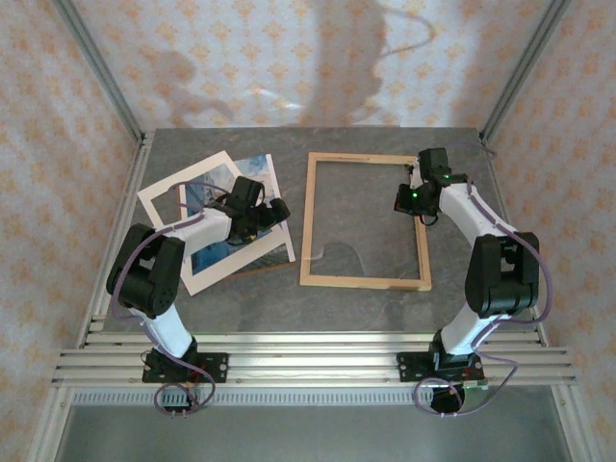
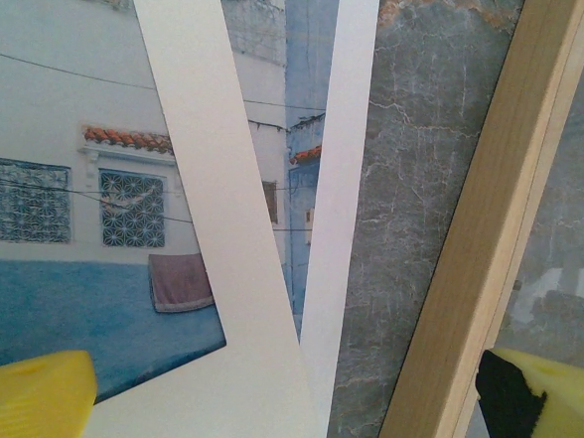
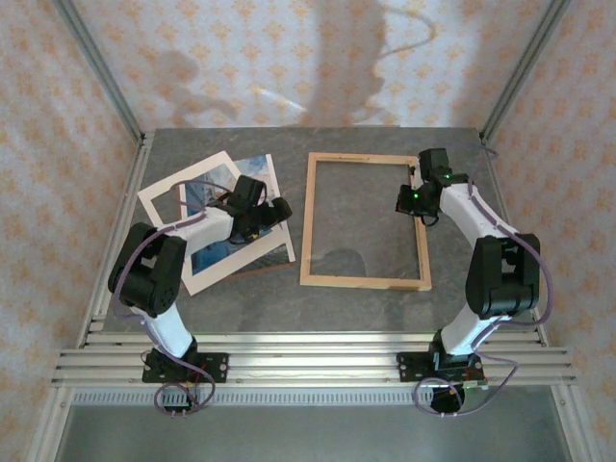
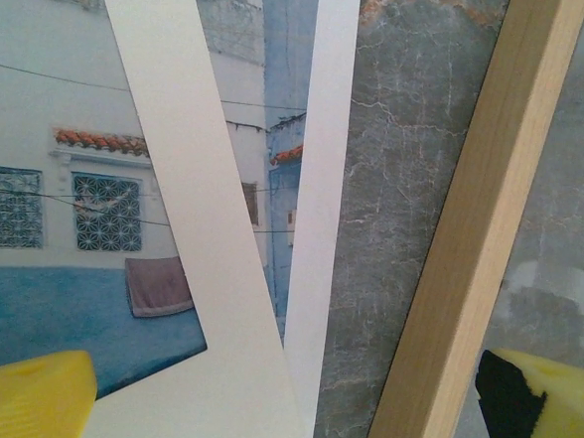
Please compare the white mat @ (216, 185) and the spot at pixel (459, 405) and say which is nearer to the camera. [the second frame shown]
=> the white mat @ (216, 185)
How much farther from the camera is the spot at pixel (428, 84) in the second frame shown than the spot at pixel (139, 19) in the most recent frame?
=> 2.3 in
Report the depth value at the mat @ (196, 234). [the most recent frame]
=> around 4.7 in
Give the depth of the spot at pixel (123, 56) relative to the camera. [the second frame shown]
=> around 4.1 in
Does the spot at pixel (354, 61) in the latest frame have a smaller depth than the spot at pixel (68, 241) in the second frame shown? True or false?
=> false
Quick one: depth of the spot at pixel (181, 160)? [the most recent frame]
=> around 4.5 in
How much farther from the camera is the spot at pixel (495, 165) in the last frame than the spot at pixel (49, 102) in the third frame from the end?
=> 2.7 in
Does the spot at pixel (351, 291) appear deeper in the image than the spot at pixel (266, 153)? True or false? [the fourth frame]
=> true
